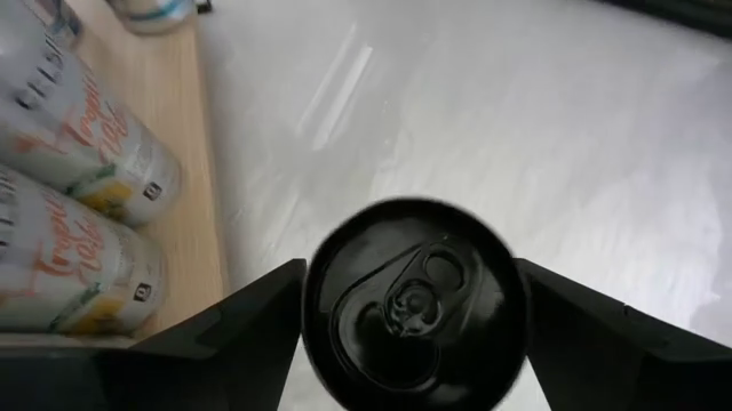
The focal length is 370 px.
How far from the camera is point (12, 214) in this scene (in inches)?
4.31

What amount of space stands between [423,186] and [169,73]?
0.187 meters

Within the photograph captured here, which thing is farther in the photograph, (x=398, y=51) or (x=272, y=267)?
(x=398, y=51)

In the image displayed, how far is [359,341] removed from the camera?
90 mm

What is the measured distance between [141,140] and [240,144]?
4.02 inches

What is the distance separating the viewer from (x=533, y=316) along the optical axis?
8.8 cm

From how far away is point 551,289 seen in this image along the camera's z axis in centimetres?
8.3

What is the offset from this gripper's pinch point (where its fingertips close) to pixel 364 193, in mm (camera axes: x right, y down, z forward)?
(-14, -30, 152)

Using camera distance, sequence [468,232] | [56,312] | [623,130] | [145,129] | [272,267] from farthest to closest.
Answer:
[623,130], [272,267], [145,129], [56,312], [468,232]

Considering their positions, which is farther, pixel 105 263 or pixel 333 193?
pixel 333 193

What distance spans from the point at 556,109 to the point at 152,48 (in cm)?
29.9

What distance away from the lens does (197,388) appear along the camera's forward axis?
0.053 meters

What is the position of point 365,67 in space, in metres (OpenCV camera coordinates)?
(-0.003, -0.114, 0.298)

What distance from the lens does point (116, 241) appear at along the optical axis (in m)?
0.156

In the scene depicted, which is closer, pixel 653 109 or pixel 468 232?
pixel 468 232

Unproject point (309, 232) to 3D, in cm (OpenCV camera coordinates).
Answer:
(-4.1, 1.6, 25.2)

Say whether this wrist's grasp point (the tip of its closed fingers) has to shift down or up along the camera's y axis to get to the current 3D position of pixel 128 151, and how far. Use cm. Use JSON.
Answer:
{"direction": "up", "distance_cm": 4.5}

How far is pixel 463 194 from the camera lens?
262 millimetres

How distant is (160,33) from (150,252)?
165 millimetres

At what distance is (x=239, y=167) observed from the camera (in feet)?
0.878

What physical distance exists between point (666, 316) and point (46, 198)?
0.330 m

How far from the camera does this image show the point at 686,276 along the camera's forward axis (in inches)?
9.62

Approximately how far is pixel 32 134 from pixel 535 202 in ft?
0.888

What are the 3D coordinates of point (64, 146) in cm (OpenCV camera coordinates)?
(-11.4, -2.3, 13.7)

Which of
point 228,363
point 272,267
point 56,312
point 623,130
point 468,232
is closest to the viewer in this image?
point 228,363

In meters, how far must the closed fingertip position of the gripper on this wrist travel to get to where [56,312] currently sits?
0.124

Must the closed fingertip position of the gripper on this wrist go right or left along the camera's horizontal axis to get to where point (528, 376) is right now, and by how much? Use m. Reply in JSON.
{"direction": "right", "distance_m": 0.087}
